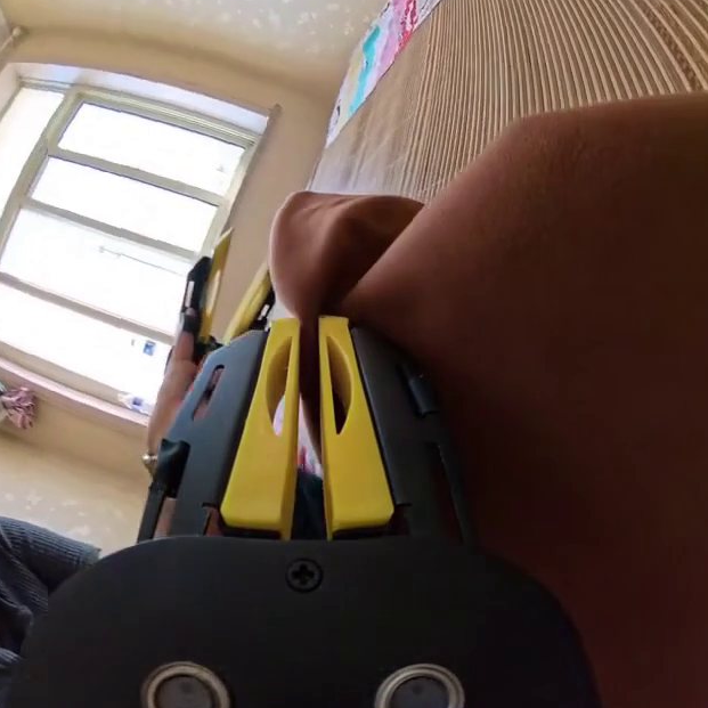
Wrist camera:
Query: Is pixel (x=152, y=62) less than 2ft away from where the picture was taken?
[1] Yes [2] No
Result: 2
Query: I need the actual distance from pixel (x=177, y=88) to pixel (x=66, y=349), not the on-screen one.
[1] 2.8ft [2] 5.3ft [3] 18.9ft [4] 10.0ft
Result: 2
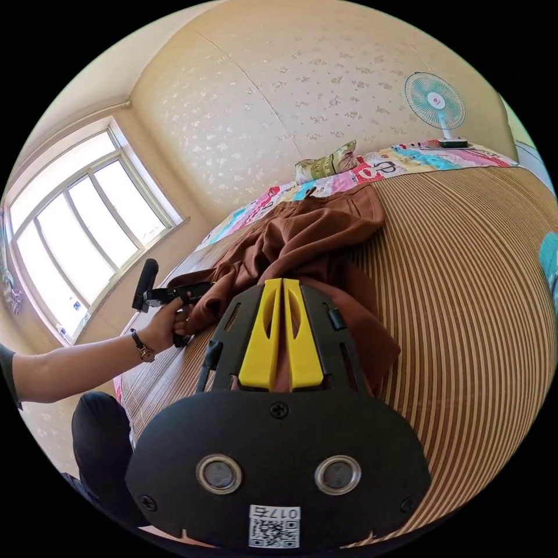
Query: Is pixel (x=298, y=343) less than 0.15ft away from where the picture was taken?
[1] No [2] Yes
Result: 1
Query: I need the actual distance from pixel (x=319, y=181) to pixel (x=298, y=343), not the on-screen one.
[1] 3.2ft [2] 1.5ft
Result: 1
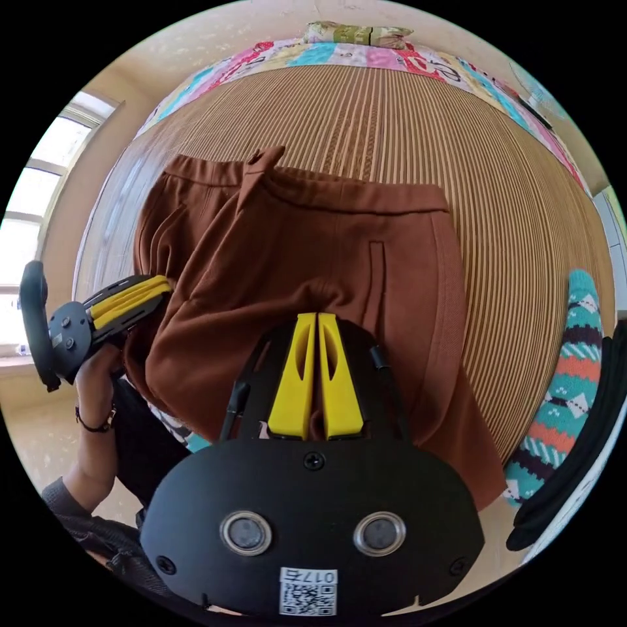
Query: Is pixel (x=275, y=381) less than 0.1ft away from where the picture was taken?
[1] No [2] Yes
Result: 1
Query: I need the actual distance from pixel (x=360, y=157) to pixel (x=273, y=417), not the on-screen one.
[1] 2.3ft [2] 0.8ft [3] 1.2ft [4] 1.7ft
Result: 2
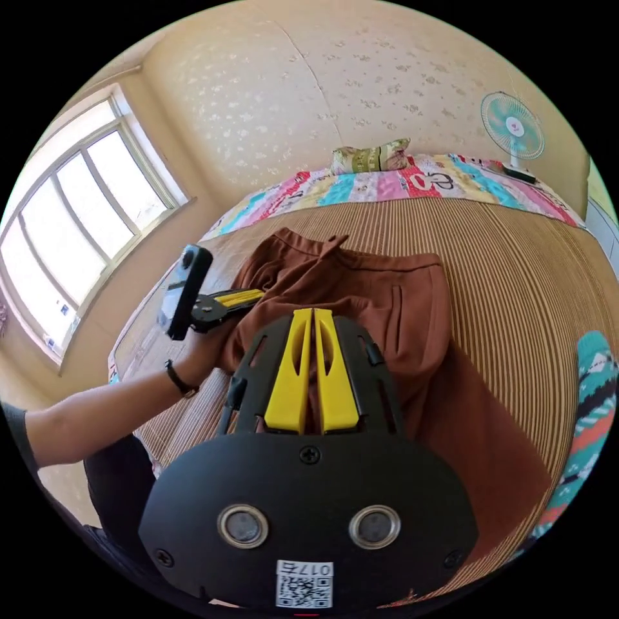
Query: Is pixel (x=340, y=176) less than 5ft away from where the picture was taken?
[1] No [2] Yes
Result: 2
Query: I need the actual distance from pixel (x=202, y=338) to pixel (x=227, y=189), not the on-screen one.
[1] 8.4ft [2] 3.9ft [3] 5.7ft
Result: 3
